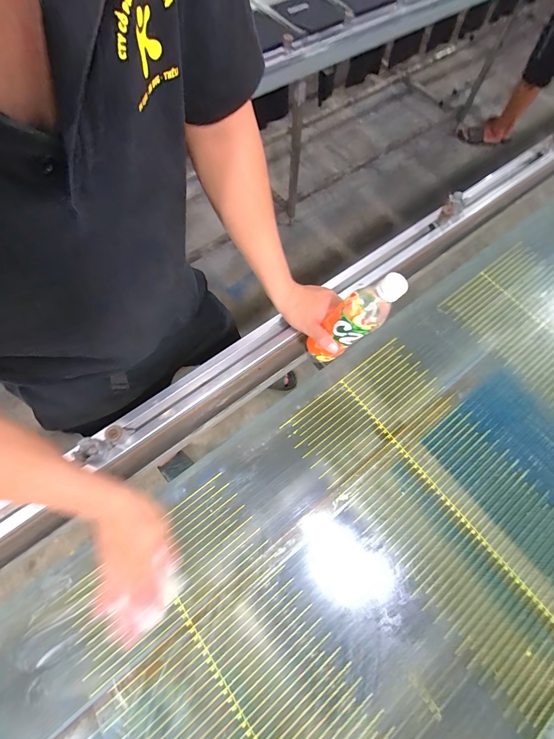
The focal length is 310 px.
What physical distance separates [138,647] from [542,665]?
537 millimetres

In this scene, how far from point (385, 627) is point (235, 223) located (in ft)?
1.900

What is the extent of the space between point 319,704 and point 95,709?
0.278 metres

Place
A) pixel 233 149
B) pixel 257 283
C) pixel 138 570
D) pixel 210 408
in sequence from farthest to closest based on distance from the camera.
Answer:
pixel 257 283
pixel 210 408
pixel 138 570
pixel 233 149

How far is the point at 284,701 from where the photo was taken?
39.8cm

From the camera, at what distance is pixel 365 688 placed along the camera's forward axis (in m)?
0.401

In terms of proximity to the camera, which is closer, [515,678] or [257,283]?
[515,678]

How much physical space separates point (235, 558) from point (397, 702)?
10.42 inches

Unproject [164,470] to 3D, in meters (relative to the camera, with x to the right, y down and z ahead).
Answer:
(-0.421, 0.381, 1.181)

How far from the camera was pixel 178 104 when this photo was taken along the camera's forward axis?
0.261 metres

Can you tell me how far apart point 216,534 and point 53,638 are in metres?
0.239

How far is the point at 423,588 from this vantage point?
44.2 cm

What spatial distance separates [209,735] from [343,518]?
300mm

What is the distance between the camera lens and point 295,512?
47.6cm

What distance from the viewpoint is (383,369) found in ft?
1.887

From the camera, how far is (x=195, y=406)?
531 mm

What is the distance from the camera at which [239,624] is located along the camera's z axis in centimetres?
42.9

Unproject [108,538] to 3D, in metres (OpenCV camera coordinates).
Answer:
(-0.220, 0.222, 0.412)

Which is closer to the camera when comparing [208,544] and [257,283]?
[208,544]

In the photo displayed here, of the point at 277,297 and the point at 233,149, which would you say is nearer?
the point at 233,149

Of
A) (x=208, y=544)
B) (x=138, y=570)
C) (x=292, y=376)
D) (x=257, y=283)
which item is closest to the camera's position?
(x=138, y=570)

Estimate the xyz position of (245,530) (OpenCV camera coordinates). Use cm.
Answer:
(-4.7, 24.0, 46.8)

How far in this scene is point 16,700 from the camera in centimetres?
38.9
